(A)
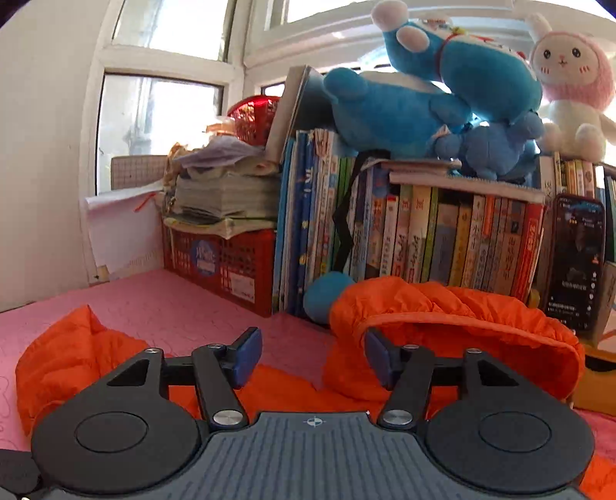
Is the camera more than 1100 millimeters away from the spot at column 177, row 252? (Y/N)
N
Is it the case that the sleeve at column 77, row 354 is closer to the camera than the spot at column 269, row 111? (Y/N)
Y
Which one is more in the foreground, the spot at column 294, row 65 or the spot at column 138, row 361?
the spot at column 138, row 361
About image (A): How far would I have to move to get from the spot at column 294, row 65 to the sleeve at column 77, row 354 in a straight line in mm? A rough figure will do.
722 millimeters
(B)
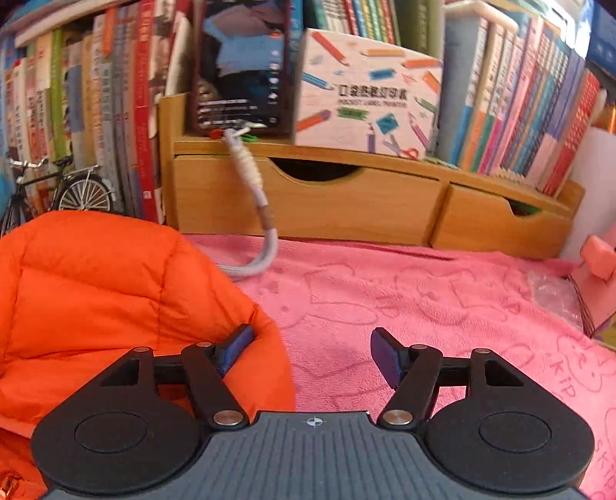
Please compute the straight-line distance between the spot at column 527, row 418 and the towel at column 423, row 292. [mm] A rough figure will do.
178 millimeters
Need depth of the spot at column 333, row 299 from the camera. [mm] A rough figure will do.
201 millimeters
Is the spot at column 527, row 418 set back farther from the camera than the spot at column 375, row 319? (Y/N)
N
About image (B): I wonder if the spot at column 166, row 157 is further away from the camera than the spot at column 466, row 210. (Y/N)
N
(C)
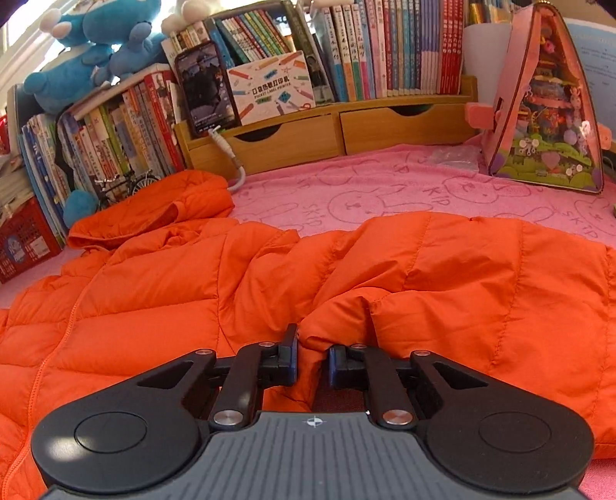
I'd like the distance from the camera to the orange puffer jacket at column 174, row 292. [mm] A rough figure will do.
181 millimeters
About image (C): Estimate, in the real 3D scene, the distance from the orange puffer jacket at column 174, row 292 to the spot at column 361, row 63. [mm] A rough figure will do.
401 millimeters
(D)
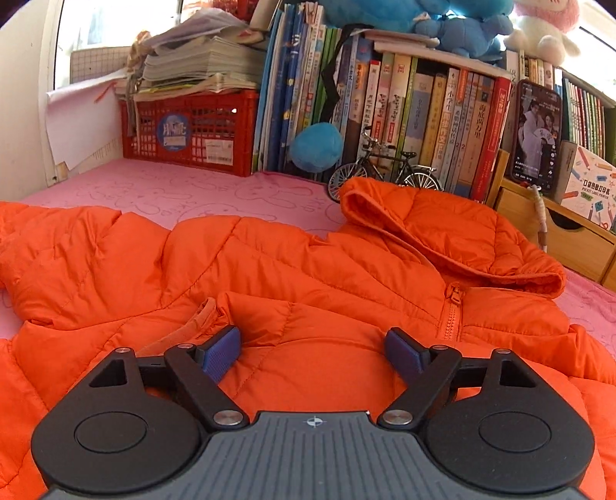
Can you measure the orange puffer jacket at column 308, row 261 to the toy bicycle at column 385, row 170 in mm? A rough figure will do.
277 millimeters
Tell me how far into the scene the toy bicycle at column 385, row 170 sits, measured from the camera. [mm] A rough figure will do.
405 millimeters
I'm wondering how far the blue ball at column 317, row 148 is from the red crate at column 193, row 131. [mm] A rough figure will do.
243 millimeters
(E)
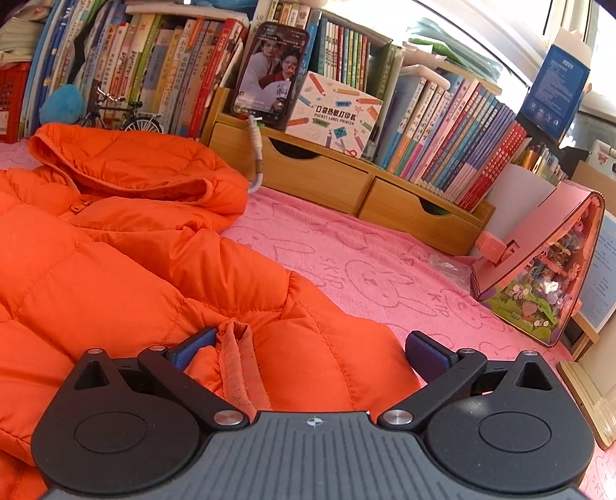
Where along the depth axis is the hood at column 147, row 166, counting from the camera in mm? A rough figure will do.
247 millimeters
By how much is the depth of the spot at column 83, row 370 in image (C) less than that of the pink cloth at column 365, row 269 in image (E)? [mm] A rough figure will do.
168 millimeters
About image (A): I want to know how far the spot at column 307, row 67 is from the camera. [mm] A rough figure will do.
345 millimeters
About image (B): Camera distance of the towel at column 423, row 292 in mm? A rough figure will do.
219 millimeters
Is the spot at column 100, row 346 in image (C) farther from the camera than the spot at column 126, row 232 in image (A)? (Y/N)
N
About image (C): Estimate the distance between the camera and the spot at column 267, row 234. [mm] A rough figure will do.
209 millimeters
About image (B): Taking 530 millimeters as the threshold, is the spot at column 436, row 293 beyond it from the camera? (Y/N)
N
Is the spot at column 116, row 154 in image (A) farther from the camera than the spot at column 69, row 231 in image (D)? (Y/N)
Y
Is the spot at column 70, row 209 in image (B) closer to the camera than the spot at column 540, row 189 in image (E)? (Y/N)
Y
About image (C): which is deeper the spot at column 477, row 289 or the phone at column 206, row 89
the phone at column 206, row 89
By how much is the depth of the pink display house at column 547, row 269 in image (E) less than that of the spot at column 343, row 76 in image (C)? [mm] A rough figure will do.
61 millimeters
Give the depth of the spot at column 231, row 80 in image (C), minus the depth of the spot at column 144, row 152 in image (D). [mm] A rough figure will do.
-160 millimeters
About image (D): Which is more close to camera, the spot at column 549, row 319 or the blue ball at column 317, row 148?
the spot at column 549, row 319
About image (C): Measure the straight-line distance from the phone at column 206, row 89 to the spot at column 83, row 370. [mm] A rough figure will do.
421 millimeters
